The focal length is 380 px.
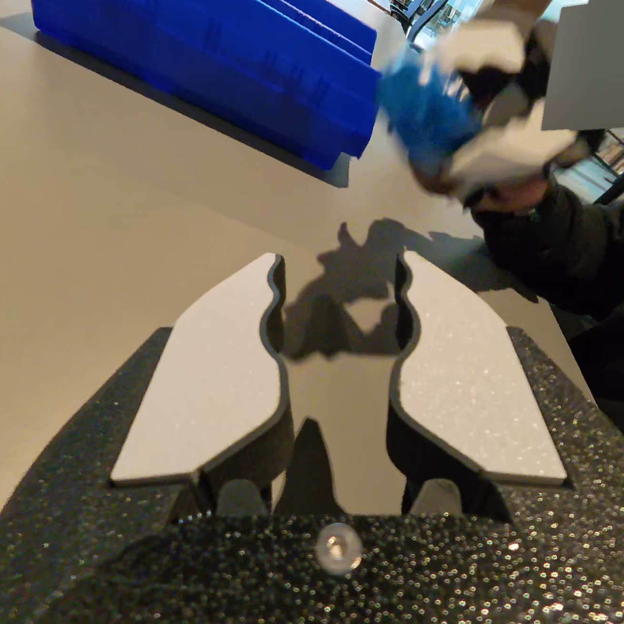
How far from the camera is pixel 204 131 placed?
0.325 metres

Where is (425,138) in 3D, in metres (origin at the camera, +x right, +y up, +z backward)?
(0.048, 0.073, -0.152)

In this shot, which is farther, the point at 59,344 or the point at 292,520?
the point at 59,344

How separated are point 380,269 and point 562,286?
0.246 metres

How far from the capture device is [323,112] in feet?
1.073

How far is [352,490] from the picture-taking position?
178mm

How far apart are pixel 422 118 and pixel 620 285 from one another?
386 mm

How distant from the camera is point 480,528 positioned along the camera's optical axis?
0.172 feet

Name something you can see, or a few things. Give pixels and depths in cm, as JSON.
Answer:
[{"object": "blue bin", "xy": [193, 47], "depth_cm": 30.5}, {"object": "blue block", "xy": [422, 115], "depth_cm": 14.0}, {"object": "tan table", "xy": [35, 229], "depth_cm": 19.9}]

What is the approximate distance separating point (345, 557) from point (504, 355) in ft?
0.178

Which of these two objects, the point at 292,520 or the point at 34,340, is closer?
the point at 292,520

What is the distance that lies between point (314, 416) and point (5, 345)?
5.16 inches

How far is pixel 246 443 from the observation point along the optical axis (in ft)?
0.228

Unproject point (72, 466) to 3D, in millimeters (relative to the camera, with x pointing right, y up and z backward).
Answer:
(-39, -25, -68)

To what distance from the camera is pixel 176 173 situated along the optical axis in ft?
0.894

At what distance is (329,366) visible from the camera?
21.8 cm

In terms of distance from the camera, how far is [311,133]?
1.133 feet
